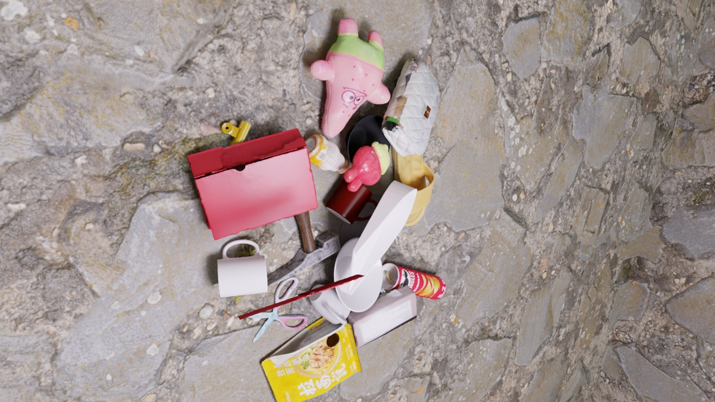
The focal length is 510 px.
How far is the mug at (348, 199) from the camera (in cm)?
114.1
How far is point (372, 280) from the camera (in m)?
1.201
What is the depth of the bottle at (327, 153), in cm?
107.5
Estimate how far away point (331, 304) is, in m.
1.153
